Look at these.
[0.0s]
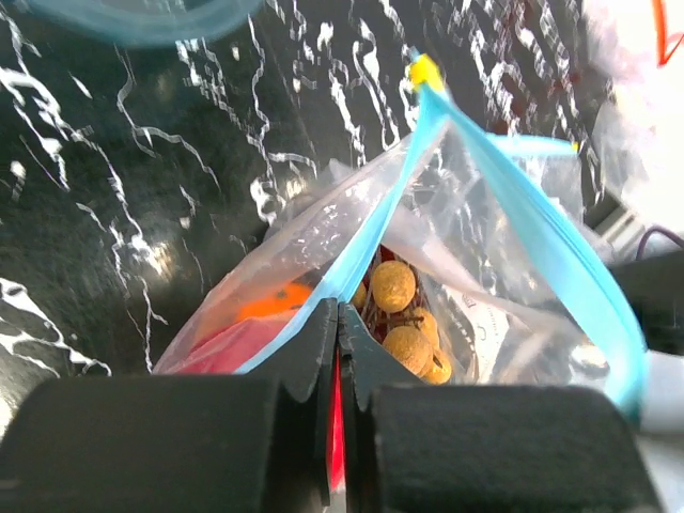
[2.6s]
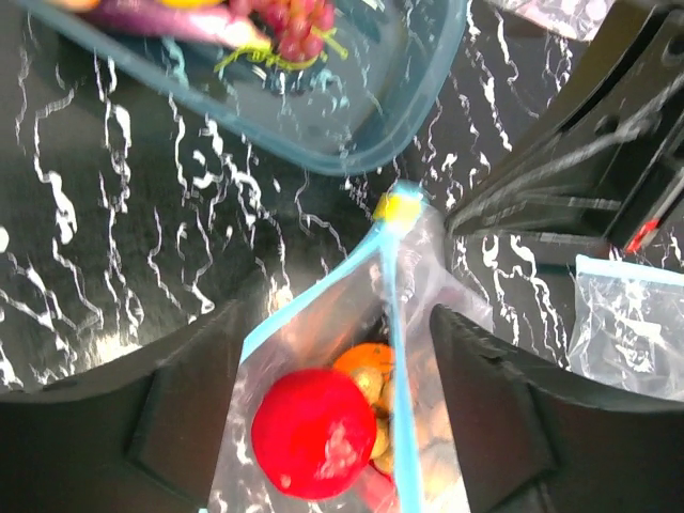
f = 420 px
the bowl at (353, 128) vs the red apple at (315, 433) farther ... bowl
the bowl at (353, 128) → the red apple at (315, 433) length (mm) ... 279
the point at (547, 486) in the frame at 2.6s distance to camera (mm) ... 68
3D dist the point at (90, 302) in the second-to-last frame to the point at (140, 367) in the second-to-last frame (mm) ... 49
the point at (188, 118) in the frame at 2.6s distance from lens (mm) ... 355
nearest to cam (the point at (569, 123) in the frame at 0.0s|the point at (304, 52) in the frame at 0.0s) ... point at (304, 52) in the frame at 0.0s
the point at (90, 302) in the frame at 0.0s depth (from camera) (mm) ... 240
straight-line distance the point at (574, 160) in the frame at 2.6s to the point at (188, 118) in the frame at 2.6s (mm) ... 302
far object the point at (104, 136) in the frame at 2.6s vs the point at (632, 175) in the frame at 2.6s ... point at (104, 136) in the frame at 2.6s
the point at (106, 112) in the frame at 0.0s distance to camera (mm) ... 247
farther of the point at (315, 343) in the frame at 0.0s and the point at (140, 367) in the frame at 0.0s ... point at (140, 367) in the frame at 0.0s
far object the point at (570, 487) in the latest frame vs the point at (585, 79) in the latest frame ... point at (585, 79) in the latest frame
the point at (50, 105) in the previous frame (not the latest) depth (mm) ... 233
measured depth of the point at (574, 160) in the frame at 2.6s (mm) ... 182
